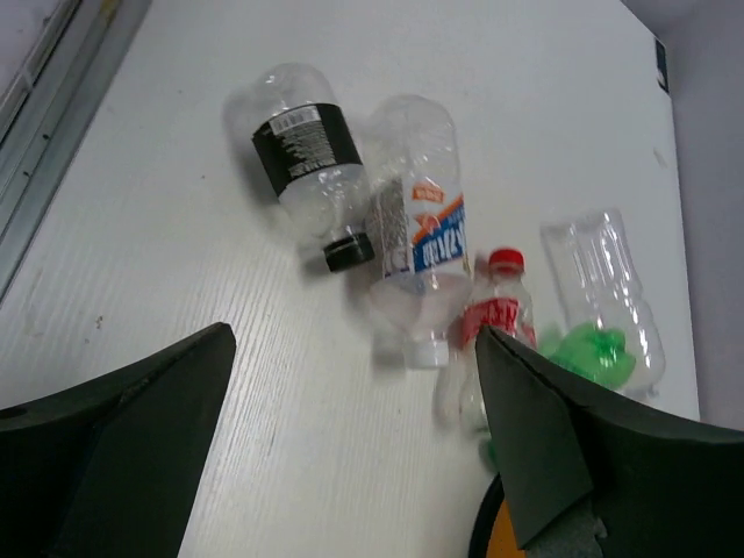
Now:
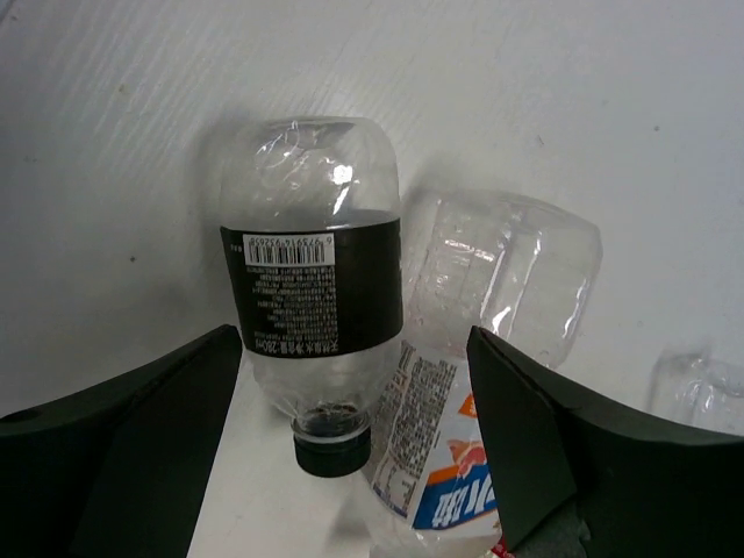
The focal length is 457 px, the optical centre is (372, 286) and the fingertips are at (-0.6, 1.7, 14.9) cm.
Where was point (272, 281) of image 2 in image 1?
[291, 135]
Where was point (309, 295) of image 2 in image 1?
[312, 136]
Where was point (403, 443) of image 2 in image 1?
[391, 236]
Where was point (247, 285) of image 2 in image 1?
[277, 147]
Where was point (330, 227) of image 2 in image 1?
[311, 103]
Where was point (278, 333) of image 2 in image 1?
[302, 161]
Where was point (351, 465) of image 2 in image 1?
[365, 255]
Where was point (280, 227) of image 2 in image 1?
[287, 109]
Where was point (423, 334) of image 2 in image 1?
[379, 182]
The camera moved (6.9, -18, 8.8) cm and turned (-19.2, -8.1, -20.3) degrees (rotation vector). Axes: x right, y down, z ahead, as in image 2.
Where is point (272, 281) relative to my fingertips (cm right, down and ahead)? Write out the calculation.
Match in image 1: (291, 135)
Lens distortion: small
Without the rotation = (291, 135) rotated by (19.2, 8.1, 20.3) degrees = (445, -71)
Parallax in y = -71 - 281 = -352 px
Pixels from centre = -71 - 286 = -357 px
Depth = (focal length * move down - pixels from centre * move ahead) / parallax = (457 * (-18) - (-357) * 8.8) / (-352) = (-8226 - (-3141.6)) / (-352) = -5084.4 / (-352) = 14.4 cm
Right of the camera = (x - centre x) * depth / focal length = (272 - 372) * 14.4 / 457 = -3.2 cm
Down from the camera = (y - centre y) * depth / focal length = (281 - 286) * 14.4 / 457 = -0.2 cm
From the fingertips = (right, down, depth) - fingertips = (-3.2, -0.2, 14.4) - (-0.6, 1.7, 14.9) = (-2.6, -1.9, -0.5) cm
Between the fingers? maybe
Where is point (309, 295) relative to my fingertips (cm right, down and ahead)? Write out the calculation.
Match in image 1: (312, 136)
Lens distortion: small
Without the rotation = (312, 136) rotated by (19.2, 8.1, 20.3) degrees = (468, -62)
Parallax in y = -62 - 295 = -357 px
Pixels from centre = -62 - 286 = -348 px
Depth = (focal length * move down - pixels from centre * move ahead) / parallax = (457 * (-18) - (-348) * 8.8) / (-357) = (-8226 - (-3062.4)) / (-357) = -5163.6 / (-357) = 14.5 cm
Right of the camera = (x - centre x) * depth / focal length = (309 - 372) * 14.5 / 457 = -2.0 cm
Down from the camera = (y - centre y) * depth / focal length = (295 - 286) * 14.5 / 457 = 0.3 cm
From the fingertips = (right, down, depth) - fingertips = (-2.0, 0.3, 14.5) - (-0.6, 1.7, 14.9) = (-1.4, -1.4, -0.4) cm
Between the fingers? maybe
